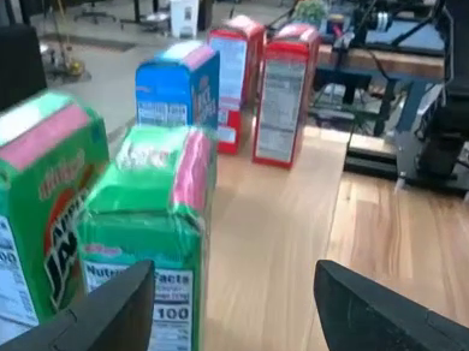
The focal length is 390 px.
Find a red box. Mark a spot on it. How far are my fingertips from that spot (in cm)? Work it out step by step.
Where the fingertips would meet: at (240, 279), depth: about 11.0 cm
Red box: at (294, 45), depth: about 33.5 cm
Forward = object depth - fingertip depth = 33.5 - 11.0 = 22.5 cm
Right of the fingertips: about 6.7 cm
Down from the fingertips: about -16.3 cm
Straight-line distance = sqrt(forward^2 + right^2 + down^2) = sqrt(22.5^2 + 6.7^2 + (-16.3)^2) = 28.6 cm
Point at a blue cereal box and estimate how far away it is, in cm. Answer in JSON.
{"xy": [176, 77], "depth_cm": 24.9}
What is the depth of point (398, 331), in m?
0.07
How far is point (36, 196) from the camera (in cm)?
15.5
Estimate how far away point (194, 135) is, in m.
0.16
